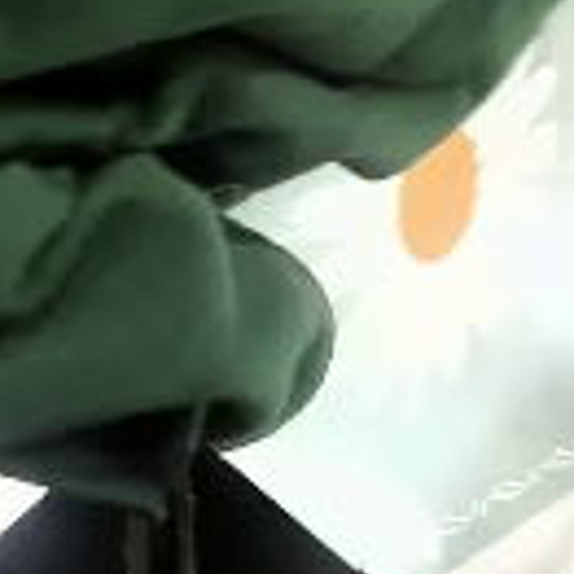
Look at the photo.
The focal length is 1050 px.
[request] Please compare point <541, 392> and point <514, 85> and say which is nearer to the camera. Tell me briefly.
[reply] point <514, 85>
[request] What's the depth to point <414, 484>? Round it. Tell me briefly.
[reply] Around 33 cm.
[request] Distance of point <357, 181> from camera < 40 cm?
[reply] yes
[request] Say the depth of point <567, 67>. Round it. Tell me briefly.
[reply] I'd estimate 33 cm.
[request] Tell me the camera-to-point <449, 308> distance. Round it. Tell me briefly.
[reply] About 32 cm.
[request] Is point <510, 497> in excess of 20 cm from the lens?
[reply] yes
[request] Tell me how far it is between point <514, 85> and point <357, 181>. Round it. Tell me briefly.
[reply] 7 cm or so.
